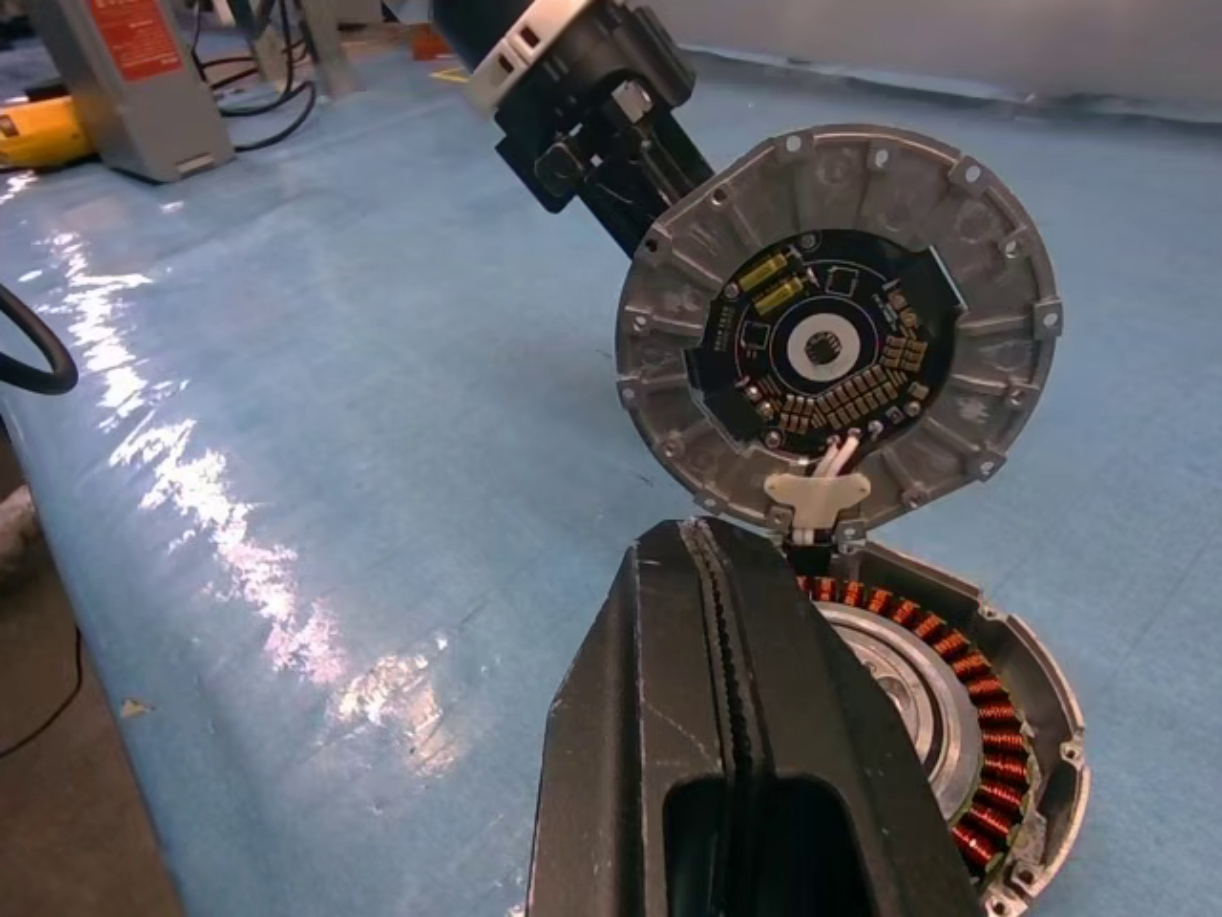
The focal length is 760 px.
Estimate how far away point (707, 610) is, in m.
0.077
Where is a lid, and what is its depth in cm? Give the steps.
Position in the image: (850, 287)
Opposite edges: (630, 412), (1041, 241)
Size in the image = √((1041 - 630)² + (412 - 241)²) = 445 px
Real size ≈ 9.3 cm
Depth = focal length × real size / size in the image = 760 × 9.3 / 445 = 15.9 cm
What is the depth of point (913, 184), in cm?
15.0
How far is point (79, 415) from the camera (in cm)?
34.9
